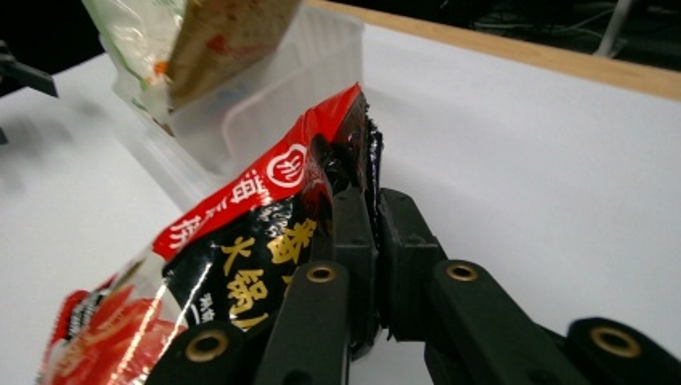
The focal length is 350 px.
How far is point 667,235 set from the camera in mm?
195

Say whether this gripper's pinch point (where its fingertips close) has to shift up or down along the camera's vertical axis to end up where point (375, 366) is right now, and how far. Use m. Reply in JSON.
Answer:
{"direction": "down", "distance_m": 0.082}

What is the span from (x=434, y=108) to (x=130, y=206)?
272 mm

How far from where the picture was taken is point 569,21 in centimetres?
158.6

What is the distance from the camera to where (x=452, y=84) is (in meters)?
0.326

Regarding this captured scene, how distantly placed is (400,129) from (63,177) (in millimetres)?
323

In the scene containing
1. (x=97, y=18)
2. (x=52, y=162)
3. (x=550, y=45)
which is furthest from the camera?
(x=550, y=45)

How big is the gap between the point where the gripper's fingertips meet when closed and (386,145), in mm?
181

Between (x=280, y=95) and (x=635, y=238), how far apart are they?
0.219 m

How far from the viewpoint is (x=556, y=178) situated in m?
0.234

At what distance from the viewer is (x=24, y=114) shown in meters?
0.434

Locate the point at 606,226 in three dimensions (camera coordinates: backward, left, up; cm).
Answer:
(-20.5, -15.8, -2.1)

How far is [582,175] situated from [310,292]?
0.240m

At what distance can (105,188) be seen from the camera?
1.025 feet

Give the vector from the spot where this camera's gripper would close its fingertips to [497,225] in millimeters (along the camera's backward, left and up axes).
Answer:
(-105, -90, -14)

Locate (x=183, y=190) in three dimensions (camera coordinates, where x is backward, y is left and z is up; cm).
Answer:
(-29.2, 13.0, 0.2)

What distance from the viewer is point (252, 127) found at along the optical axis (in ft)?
0.661

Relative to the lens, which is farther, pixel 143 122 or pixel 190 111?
pixel 143 122

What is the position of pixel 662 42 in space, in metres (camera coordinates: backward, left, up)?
(-1.390, -1.289, 0.600)

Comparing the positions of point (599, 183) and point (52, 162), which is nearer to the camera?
point (599, 183)

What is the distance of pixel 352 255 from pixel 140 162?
32.1 cm

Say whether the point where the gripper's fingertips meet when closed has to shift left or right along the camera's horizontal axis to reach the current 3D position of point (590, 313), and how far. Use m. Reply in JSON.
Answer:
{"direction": "right", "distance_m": 0.117}

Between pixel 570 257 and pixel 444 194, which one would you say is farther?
pixel 444 194

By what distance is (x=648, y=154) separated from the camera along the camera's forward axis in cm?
23.4

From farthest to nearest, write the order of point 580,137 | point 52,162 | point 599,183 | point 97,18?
point 52,162 → point 97,18 → point 580,137 → point 599,183

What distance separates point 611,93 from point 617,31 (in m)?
1.385

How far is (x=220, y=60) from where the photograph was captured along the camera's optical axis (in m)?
0.240
